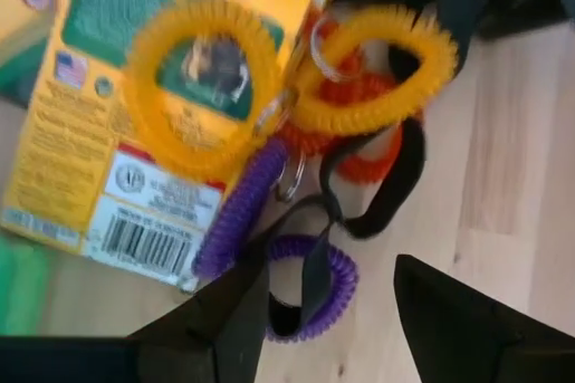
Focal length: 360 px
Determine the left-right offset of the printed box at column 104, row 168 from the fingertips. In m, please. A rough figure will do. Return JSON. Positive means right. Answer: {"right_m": -0.07}
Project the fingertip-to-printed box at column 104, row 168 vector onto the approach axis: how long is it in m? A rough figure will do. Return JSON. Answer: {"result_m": 0.02}
